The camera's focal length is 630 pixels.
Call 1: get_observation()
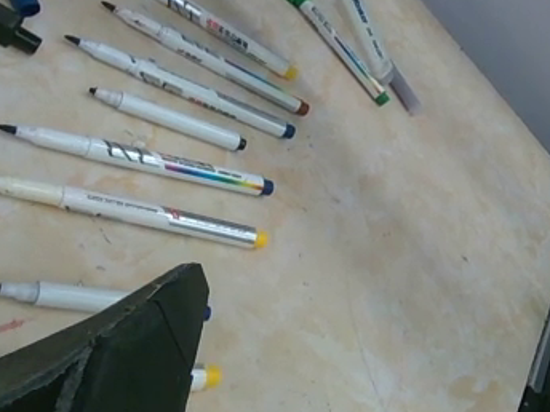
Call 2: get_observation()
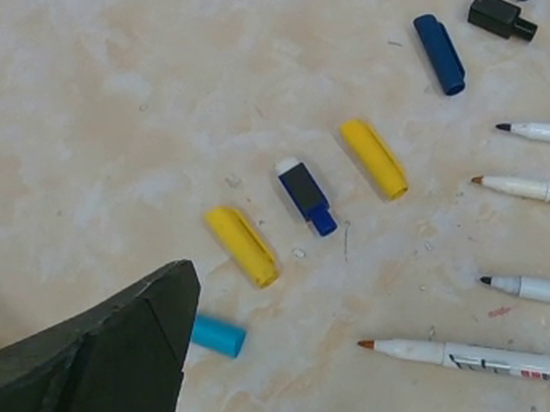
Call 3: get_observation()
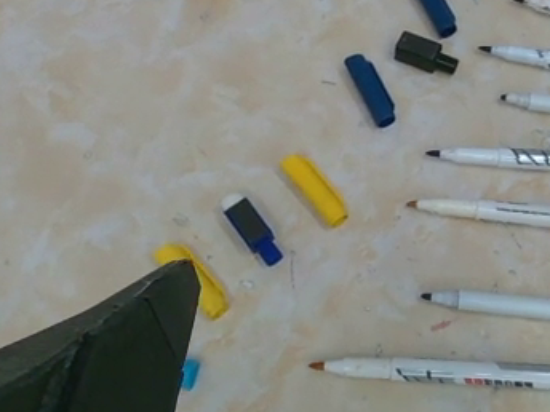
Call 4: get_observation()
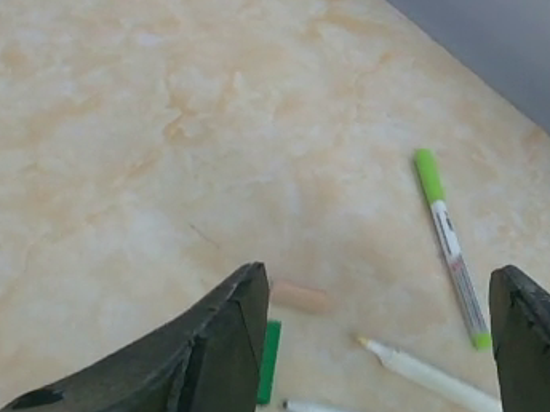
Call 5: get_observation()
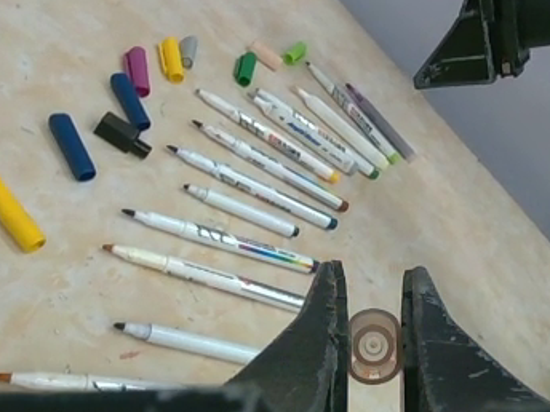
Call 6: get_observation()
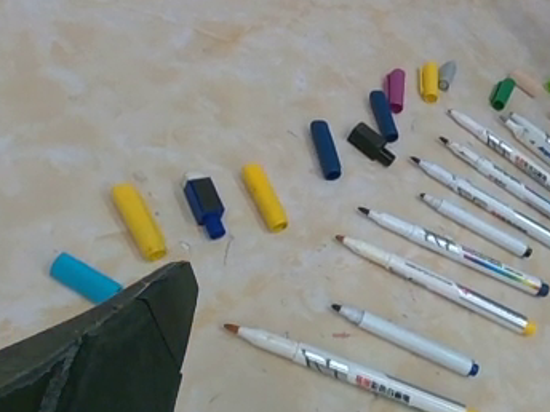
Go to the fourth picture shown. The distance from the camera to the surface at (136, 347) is 10 cm.
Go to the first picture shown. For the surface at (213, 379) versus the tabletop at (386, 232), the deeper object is the tabletop at (386, 232).
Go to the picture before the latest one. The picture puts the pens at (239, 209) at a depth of 42 cm.
